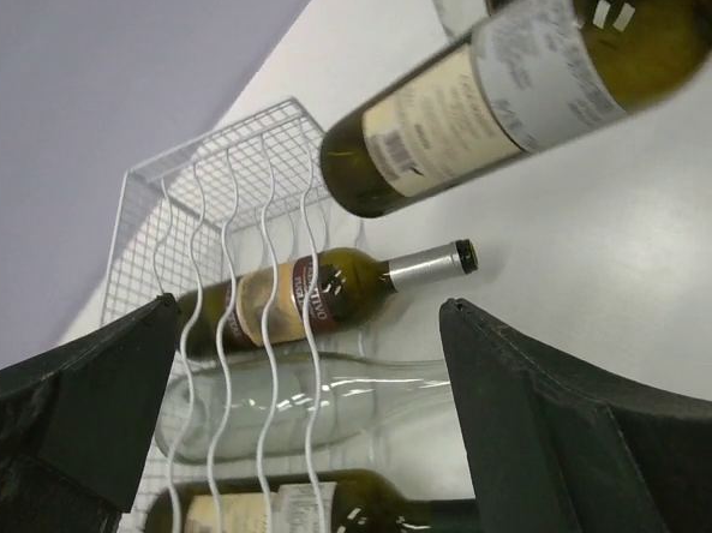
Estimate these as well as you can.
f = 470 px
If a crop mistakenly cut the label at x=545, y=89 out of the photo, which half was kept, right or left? left
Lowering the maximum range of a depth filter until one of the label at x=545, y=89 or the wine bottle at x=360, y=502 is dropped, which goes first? the wine bottle
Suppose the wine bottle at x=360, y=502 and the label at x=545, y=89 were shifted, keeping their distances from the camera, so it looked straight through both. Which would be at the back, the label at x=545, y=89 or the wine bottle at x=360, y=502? the wine bottle
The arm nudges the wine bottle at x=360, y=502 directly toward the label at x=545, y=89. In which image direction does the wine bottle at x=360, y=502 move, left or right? right
